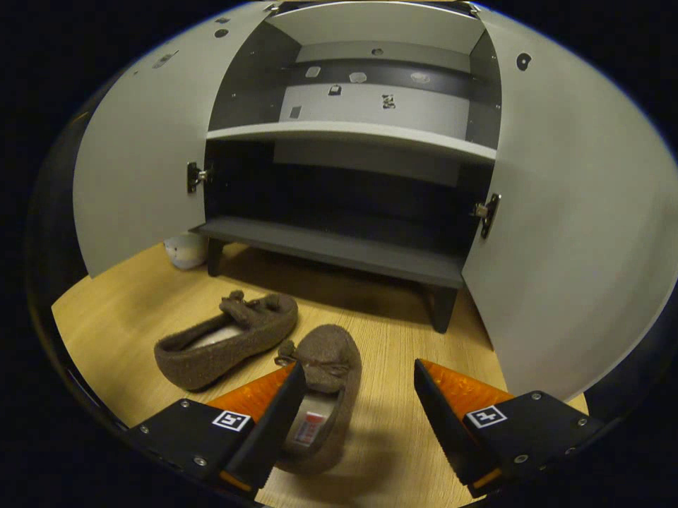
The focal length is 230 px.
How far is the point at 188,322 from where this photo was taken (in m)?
0.30

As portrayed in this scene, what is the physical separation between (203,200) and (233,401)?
40.8 cm

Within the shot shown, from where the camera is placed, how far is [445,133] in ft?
1.55

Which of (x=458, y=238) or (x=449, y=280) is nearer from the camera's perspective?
(x=449, y=280)

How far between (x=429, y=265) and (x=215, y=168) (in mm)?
457

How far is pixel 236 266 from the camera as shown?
0.48 meters

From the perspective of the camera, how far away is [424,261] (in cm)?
32.6

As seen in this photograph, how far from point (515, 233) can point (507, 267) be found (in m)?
0.04

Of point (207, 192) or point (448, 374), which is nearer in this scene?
point (448, 374)

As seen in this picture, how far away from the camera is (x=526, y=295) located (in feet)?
0.43

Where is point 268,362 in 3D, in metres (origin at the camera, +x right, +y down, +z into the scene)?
(-0.097, 0.161, 0.257)

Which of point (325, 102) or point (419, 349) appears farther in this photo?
point (325, 102)

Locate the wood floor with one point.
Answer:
[390, 451]

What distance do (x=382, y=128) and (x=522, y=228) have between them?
8.64 inches

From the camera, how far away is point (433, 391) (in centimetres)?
8.9

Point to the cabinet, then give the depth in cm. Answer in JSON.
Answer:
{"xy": [341, 246], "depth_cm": 35.0}

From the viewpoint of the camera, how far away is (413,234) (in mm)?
453

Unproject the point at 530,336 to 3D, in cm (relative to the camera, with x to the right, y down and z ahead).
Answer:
(13.8, 6.9, 10.9)

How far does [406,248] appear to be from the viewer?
374 millimetres
